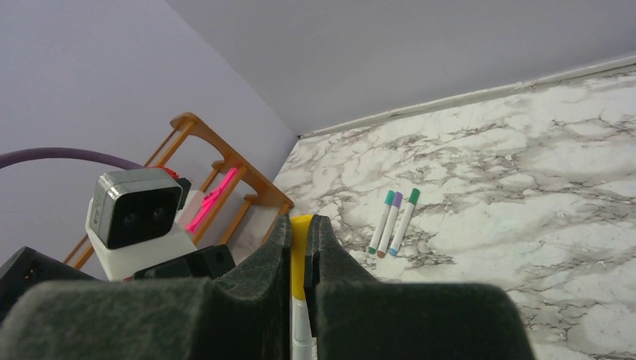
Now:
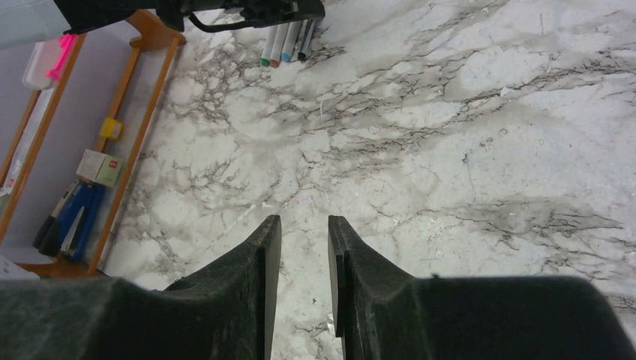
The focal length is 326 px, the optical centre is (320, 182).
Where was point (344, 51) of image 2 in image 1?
[453, 262]
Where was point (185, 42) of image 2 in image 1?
[293, 207]
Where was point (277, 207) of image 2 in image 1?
out of view
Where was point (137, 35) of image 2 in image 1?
[254, 193]
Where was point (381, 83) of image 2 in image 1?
hidden
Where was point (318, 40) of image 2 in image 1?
[425, 244]
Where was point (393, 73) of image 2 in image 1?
hidden
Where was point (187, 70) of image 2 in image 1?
hidden
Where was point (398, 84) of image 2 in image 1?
hidden
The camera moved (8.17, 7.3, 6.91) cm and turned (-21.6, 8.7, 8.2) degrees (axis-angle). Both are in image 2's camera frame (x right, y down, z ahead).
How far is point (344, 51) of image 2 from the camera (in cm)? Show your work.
In image 1: (453, 262)
Lens distortion: small
Corrected for the turn = (453, 262) rotated by (21.6, -8.7, -8.2) degrees = (398, 121)
Parallax in y = 121 - 51 = 70 px
Pixels from centre = 121 - 182 = -61 px
Depth = (focal length × move down - pixels from centre × move ahead) / parallax = (326 × 7.3 - (-61) × 6.91) / 70 = (2379.8 - (-421.51)) / 70 = 2801.31 / 70 = 40.0 cm
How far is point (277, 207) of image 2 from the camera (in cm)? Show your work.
In image 1: out of view, so can't triangulate
Depth by eye ≈ 38.5 cm
